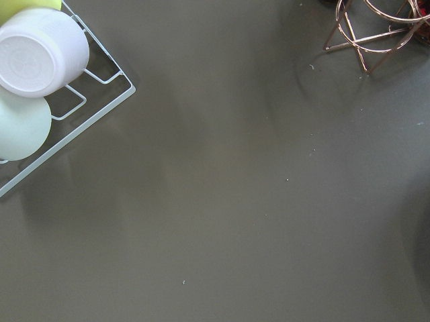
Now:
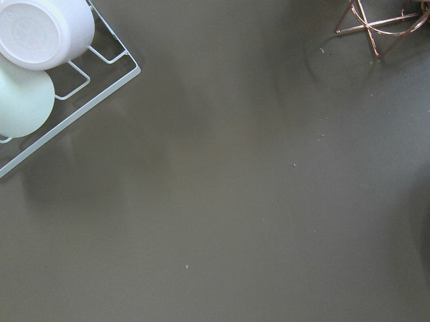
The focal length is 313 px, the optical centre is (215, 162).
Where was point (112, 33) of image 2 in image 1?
[107, 54]
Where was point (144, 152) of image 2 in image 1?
[140, 170]
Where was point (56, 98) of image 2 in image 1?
[53, 119]
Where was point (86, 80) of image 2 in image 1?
[82, 100]
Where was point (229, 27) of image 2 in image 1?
[221, 46]
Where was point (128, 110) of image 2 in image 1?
[124, 129]
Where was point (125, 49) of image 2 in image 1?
[120, 70]
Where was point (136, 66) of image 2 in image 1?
[131, 85]
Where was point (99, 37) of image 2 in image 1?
[94, 59]
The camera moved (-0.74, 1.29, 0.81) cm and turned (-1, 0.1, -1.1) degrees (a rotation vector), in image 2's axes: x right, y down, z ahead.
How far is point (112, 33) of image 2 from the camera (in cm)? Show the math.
In image 1: (107, 54)
Lens distortion: small
Corrected for the turn = (107, 54) rotated by (1, -0.1, 1.1) degrees = (108, 46)
Shift in y = 46 − 33 = 13 px
Pixels from centre = 46 − 162 = -116 px
Depth = (focal length × move down − pixels from centre × move ahead) ÷ shift = (313 × 1.29 − (-116) × 0.81) ÷ 13 = (403.77 − (-93.96)) ÷ 13 = 497.73 ÷ 13 = 38.3 cm
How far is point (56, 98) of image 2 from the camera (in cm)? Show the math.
In image 1: (53, 119)
Lens distortion: small
Corrected for the turn = (53, 119) rotated by (1, -0.1, 1.1) degrees = (53, 110)
Shift in y = 110 − 98 = 12 px
Pixels from centre = 110 − 162 = -52 px
Depth = (focal length × move down − pixels from centre × move ahead) ÷ shift = (313 × 1.29 − (-52) × 0.81) ÷ 12 = (403.77 − (-42.12)) ÷ 12 = 445.89 ÷ 12 = 37.2 cm
